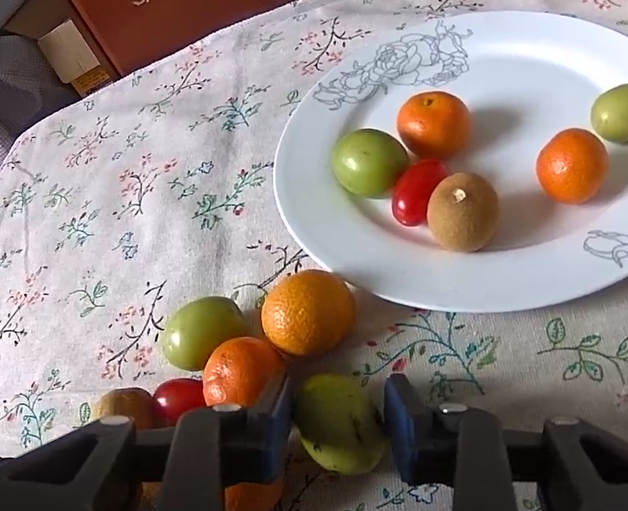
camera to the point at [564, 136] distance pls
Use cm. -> 17.2cm
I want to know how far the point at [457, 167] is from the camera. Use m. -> 0.218m
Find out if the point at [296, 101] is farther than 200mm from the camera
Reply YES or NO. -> YES
